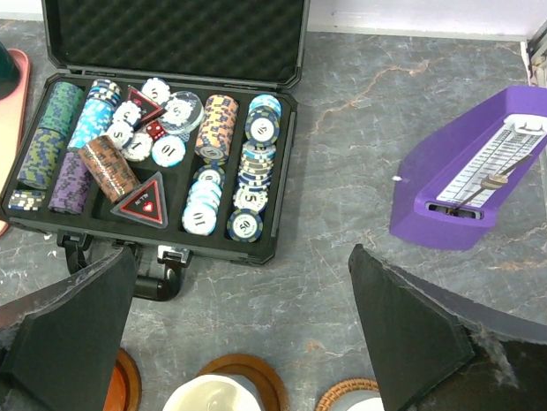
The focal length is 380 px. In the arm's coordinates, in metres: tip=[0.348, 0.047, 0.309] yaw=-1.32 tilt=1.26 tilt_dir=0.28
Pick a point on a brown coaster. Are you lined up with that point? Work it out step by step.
Brown coaster: pixel (271, 376)
Going straight down, the gripper lands at: (267, 324)
Gap right in the picture ≈ 0.004 m
Gap up in the picture ≈ -0.053 m
Picture right, in the arm's axes = (cos(yaw), sin(yaw)) = (cos(-1.32), sin(-1.32)) = (0.248, -0.969)
Picture up, in the arm's axes = (-sin(yaw), cos(yaw)) = (0.969, 0.248)
Move = gap right × picture right + gap up × picture up = 0.004 × (0.248, -0.969) + (-0.053) × (0.969, 0.248) = (-0.050, -0.017) m
Goal = tip + move = (0.348, 0.047) + (-0.050, -0.017) = (0.298, 0.030) m
Length of the move = √((-0.050)² + (-0.017)²) = 0.053 m
Lined up (within 0.02 m)? 0.053 ≥ 0.02, so no
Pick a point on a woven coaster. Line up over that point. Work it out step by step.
Woven coaster: pixel (333, 395)
Going straight down, the gripper lands at: (267, 324)
Gap right in the picture ≈ 0.067 m
Gap up in the picture ≈ -0.071 m
Picture right, in the arm's axes = (cos(yaw), sin(yaw)) = (cos(-1.32), sin(-1.32)) = (0.248, -0.969)
Picture up, in the arm's axes = (-sin(yaw), cos(yaw)) = (0.969, 0.248)
Move = gap right × picture right + gap up × picture up = 0.067 × (0.248, -0.969) + (-0.071) × (0.969, 0.248) = (-0.052, -0.083) m
Goal = tip + move = (0.348, 0.047) + (-0.052, -0.083) = (0.296, -0.036) m
Length of the move = √((-0.052)² + (-0.083)²) = 0.098 m
Already lined up (within 0.02 m)? 0.098 ≥ 0.02, so no
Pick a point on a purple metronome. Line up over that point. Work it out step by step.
Purple metronome: pixel (483, 172)
Going straight down, the gripper lands at: (267, 324)
Gap right in the picture ≈ 0.195 m
Gap up in the picture ≈ 0.115 m
Picture right, in the arm's axes = (cos(yaw), sin(yaw)) = (cos(-1.32), sin(-1.32)) = (0.248, -0.969)
Picture up, in the arm's axes = (-sin(yaw), cos(yaw)) = (0.969, 0.248)
Move = gap right × picture right + gap up × picture up = 0.195 × (0.248, -0.969) + 0.115 × (0.969, 0.248) = (0.160, -0.160) m
Goal = tip + move = (0.348, 0.047) + (0.160, -0.160) = (0.508, -0.113) m
Length of the move = √(0.160² + (-0.160)²) = 0.226 m
Already lined up (within 0.02 m)? 0.226 ≥ 0.02, so no
